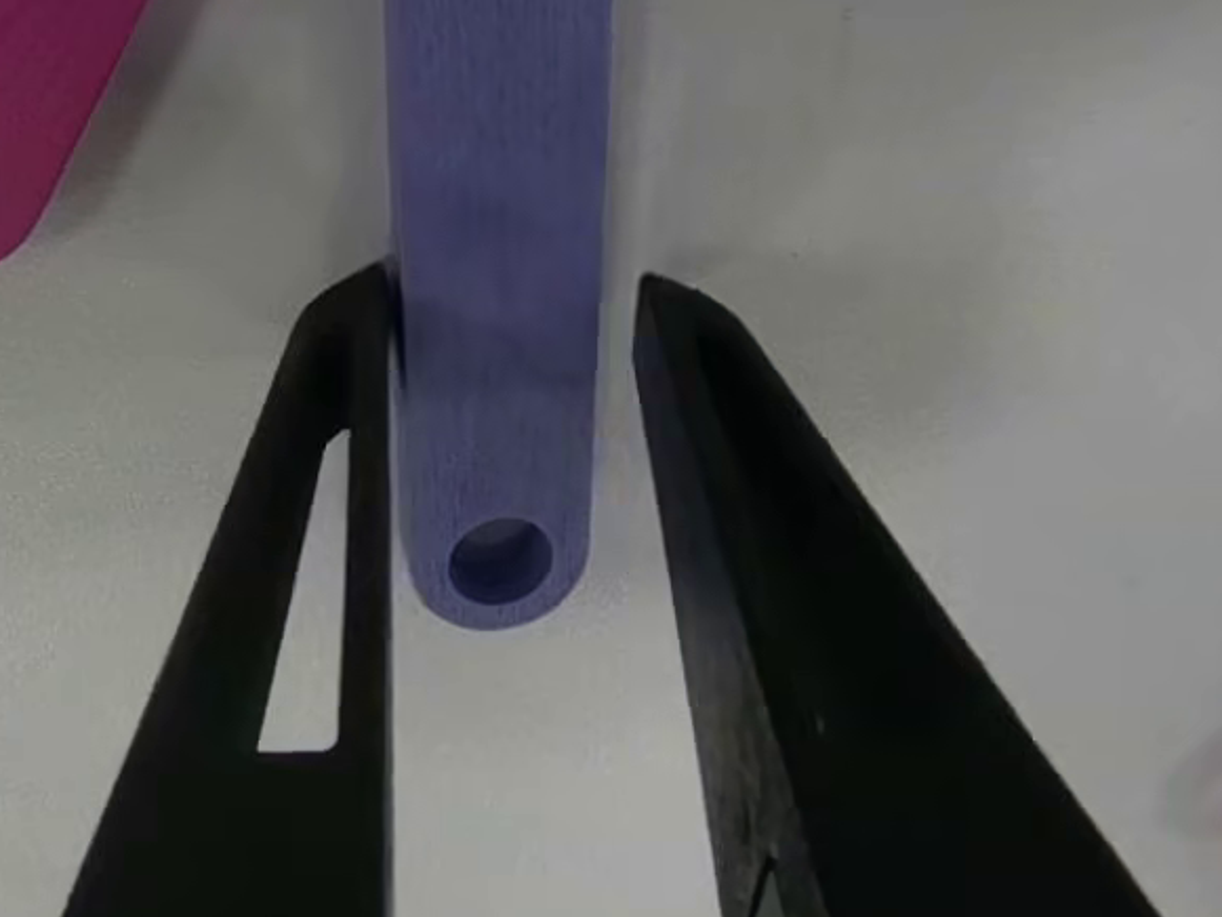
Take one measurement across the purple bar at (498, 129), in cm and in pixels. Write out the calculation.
Actual size ≈ 1.7 cm
Edge pixels: (390, 129), (611, 129)
Apparent size = 611 − 390 = 221 px
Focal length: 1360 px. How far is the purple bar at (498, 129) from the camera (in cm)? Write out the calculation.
Depth = focal length × actual size ÷ apparent size = 1360 × 1.7 ÷ 221 = 10.5 cm
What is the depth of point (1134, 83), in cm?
12.0
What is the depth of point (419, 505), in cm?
12.0
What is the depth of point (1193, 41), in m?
0.119
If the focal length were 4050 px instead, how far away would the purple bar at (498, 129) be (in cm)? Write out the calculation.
Depth = focal length × actual size ÷ apparent size = 4050 × 1.7 ÷ 221 = 31.2 cm
